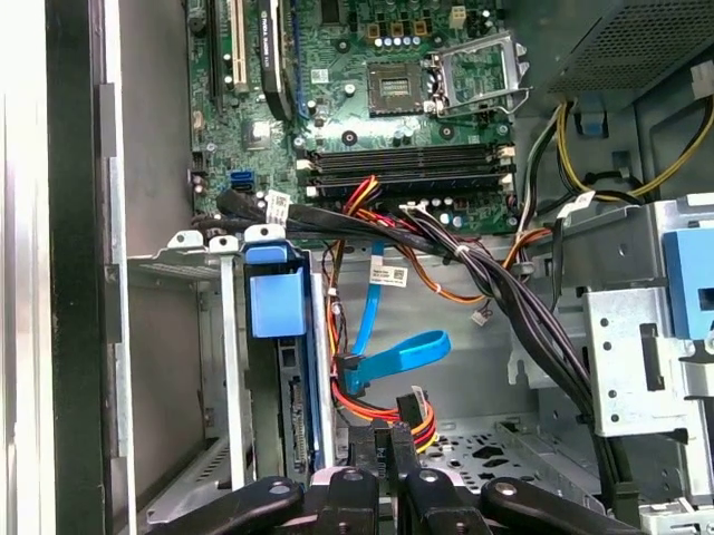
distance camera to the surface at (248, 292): 189 mm
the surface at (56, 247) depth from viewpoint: 171 mm
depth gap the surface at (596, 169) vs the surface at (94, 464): 184 mm
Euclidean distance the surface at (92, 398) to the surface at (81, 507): 40 mm
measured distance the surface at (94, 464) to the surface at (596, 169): 377 mm
